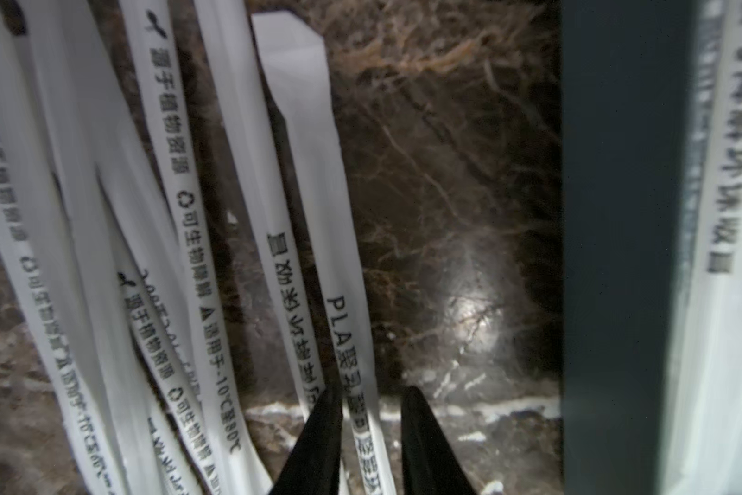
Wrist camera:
**Question:** I'd like to know the vertical offset, gripper frame, from my fingers' line to the single printed straw @ column 342, row 319.
(1) 0.9 inches down
(2) 0.9 inches up
**Answer:** (2)

**Question:** How far does the TCP still need to travel forward to reach the level of the single printed straw @ column 342, row 319? Give it in inches.
**Answer:** 0.3 inches

**Question:** How much lateral travel brings the tool tip in line with the single printed straw @ column 342, row 319? Give it in inches.
**Answer:** 0.3 inches to the left

